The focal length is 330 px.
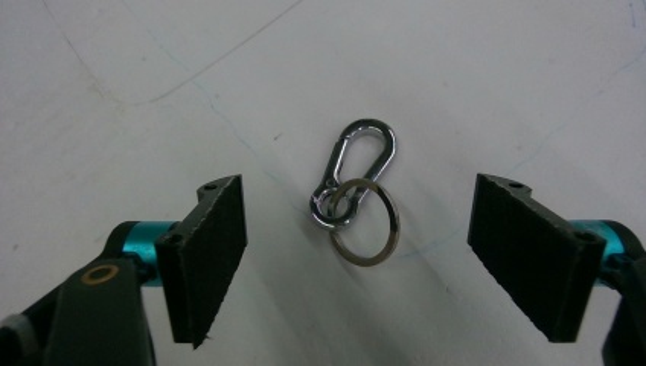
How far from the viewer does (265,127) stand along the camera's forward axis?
13.9 centimetres

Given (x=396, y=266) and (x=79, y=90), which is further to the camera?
(x=79, y=90)

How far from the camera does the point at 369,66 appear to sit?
0.472ft

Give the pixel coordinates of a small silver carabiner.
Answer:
(358, 163)

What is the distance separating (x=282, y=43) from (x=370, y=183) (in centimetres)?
8.2

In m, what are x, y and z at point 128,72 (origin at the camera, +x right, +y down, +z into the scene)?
(-0.095, -0.054, 0.160)

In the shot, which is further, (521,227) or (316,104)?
(316,104)

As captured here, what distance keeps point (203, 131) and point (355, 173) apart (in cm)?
6.8

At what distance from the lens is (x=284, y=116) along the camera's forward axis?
0.459 feet

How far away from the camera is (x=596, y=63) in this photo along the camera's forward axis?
13.1cm

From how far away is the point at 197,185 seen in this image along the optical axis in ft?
0.437

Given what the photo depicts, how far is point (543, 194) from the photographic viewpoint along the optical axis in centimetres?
11.5

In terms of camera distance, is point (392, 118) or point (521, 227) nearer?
point (521, 227)

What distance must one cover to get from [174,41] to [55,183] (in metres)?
0.085

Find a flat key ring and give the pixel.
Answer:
(367, 229)

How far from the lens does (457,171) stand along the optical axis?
0.400ft

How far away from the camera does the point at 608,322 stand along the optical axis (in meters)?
0.094

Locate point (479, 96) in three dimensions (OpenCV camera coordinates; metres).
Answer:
(0.063, -0.034, 0.132)

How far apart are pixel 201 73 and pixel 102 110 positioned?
0.162 ft
